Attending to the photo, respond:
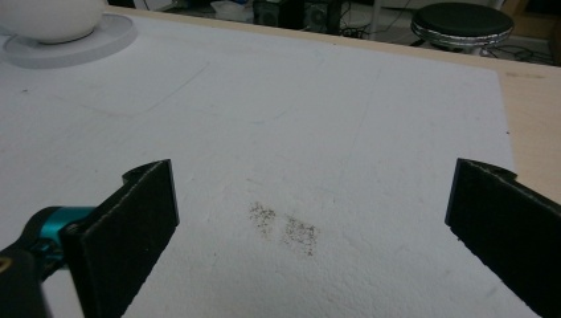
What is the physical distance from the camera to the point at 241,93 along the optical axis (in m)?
0.310

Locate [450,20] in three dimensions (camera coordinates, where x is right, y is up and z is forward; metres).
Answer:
(0.592, 0.480, 0.993)

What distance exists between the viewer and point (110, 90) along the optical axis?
32.1 centimetres

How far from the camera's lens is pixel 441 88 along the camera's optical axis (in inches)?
12.14

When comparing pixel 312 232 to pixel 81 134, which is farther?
pixel 81 134

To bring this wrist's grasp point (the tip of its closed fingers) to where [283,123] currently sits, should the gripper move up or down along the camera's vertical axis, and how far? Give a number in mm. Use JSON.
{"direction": "up", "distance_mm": 39}

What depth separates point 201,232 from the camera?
0.188 m

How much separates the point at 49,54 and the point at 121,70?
0.324 feet

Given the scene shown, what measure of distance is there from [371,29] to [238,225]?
1.828 m

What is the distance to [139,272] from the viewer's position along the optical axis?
0.071 metres

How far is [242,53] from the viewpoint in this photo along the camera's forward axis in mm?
381

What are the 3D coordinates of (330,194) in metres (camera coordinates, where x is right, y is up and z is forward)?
(0.036, -0.026, 0.208)

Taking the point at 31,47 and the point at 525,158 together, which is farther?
the point at 31,47

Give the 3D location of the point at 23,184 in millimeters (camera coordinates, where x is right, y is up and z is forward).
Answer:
(-200, -20, 223)

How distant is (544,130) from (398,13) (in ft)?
6.767

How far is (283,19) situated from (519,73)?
1435 millimetres

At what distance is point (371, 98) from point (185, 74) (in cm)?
21.5

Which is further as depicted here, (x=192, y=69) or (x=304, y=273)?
(x=192, y=69)

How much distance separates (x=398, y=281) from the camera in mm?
162

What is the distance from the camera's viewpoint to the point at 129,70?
35.5 centimetres

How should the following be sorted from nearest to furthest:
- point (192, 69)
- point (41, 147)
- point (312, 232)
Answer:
point (312, 232), point (41, 147), point (192, 69)

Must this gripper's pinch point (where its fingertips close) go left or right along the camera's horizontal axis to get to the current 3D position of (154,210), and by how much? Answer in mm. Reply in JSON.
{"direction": "left", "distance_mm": 44}

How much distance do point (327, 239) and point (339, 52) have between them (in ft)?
0.901

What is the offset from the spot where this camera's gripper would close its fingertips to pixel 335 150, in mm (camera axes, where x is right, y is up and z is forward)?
(37, 13, 130)

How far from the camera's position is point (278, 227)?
0.189 m

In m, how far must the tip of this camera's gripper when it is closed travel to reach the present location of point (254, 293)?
0.086

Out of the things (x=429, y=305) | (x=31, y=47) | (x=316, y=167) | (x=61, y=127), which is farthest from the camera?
(x=31, y=47)
